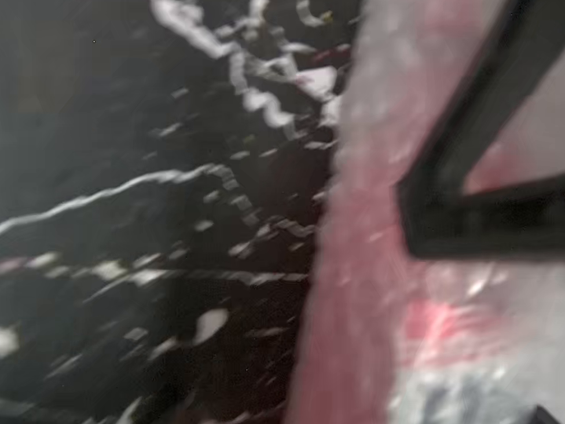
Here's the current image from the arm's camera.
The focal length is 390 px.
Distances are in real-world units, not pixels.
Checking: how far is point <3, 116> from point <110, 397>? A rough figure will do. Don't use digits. Fifty-nine millimetres
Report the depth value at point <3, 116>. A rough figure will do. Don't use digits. Eighty-five millimetres
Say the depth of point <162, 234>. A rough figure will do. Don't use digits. Ninety-nine millimetres
